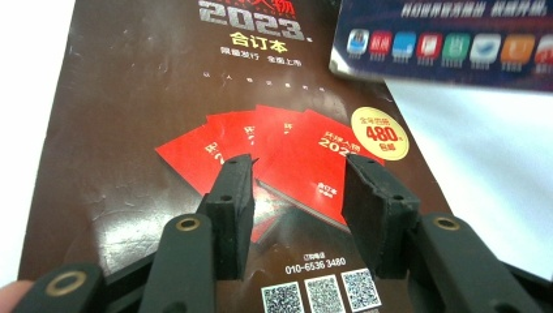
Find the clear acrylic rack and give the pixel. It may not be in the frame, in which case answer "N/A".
N/A
